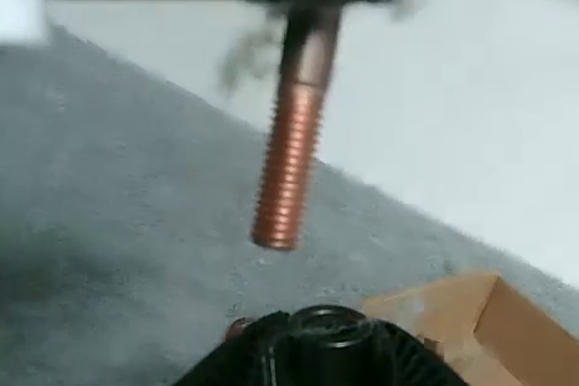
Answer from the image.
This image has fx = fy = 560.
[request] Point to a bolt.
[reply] column 289, row 135
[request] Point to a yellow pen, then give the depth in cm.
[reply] Not in this picture.
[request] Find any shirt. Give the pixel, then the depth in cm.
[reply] Not in the image.
